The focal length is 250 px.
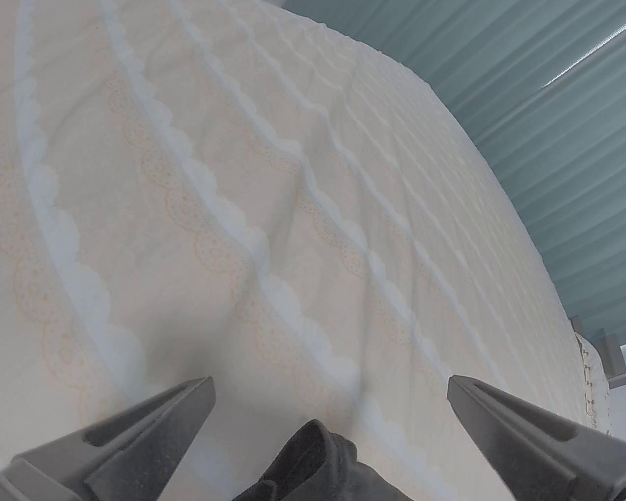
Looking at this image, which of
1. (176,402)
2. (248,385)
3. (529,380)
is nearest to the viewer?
(176,402)

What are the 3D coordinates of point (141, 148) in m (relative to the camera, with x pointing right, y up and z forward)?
(-0.096, 0.057, 0.122)

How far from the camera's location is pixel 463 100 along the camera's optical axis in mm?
1117

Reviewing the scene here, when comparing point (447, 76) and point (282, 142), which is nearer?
point (282, 142)

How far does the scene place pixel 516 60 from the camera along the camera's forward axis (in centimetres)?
85.6

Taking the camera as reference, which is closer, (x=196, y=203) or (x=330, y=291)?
(x=196, y=203)

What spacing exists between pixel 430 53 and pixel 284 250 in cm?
159.4

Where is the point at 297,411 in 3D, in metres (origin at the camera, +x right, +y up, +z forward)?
(-0.008, -0.077, 0.110)

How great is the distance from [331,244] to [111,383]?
141 millimetres

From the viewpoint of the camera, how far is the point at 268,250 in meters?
0.14

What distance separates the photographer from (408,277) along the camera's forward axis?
205 millimetres

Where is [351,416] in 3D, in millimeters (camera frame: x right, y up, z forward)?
(20, -91, 123)

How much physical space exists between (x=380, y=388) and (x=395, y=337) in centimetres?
3.9

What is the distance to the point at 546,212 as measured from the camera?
105.3 cm

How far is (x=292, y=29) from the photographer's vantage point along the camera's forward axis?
326mm

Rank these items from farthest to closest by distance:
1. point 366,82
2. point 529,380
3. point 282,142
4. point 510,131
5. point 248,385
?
point 510,131 > point 366,82 > point 529,380 > point 282,142 > point 248,385

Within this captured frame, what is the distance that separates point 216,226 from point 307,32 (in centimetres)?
42.6

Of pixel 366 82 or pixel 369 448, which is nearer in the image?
pixel 369 448

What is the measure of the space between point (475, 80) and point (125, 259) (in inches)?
62.50

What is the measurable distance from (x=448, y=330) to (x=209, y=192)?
0.22 metres

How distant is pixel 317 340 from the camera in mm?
133

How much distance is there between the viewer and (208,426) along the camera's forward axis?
0.09m

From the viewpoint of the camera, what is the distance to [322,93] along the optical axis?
273mm
